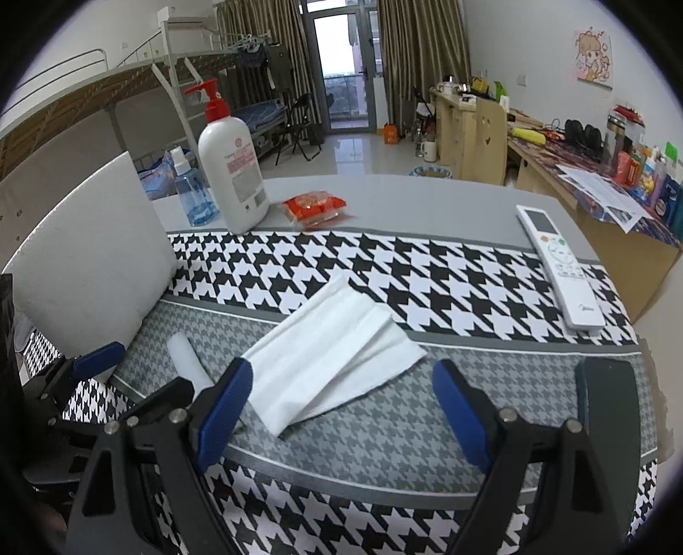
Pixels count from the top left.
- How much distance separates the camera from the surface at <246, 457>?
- 13.6 centimetres.
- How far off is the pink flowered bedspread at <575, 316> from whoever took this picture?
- No pink flowered bedspread in view, so I can't say.
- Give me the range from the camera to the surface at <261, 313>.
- 22.0 centimetres.
